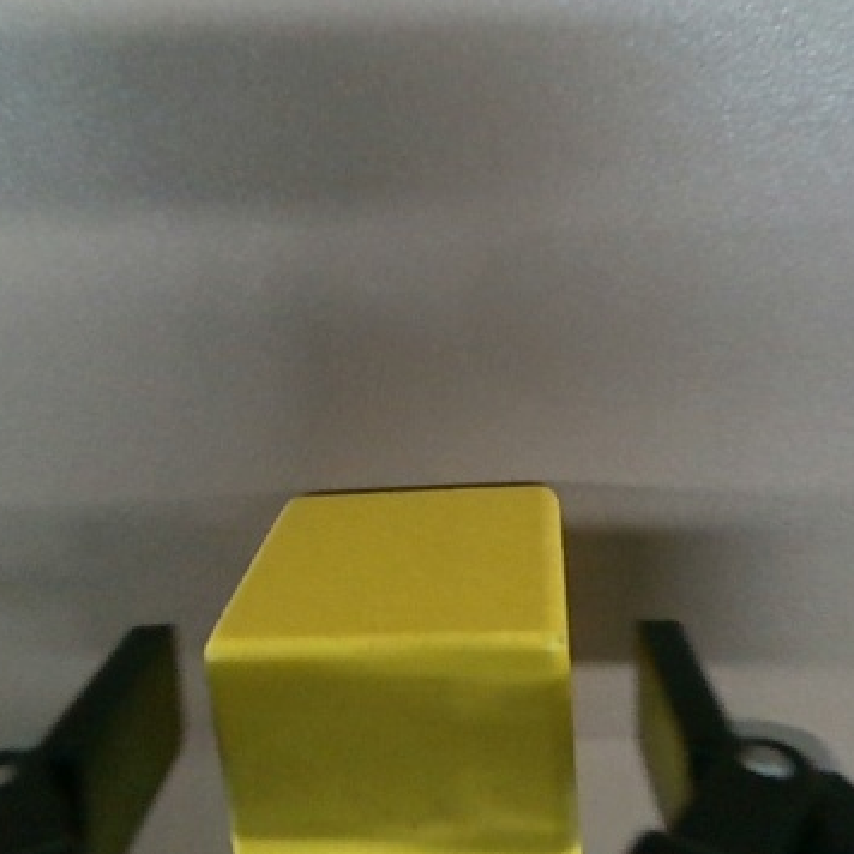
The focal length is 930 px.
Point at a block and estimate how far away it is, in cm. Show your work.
Location: (392, 639)
Edges: (213, 703), (570, 685)
Size in pixels = √((570 - 213)² + (703 - 685)²) = 357 px
Actual size ≈ 4.8 cm
Distance = focal length × actual size / size in pixels = 930 × 4.8 / 357 = 12.5 cm
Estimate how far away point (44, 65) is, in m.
0.157
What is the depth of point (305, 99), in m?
0.155
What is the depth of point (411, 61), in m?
0.152
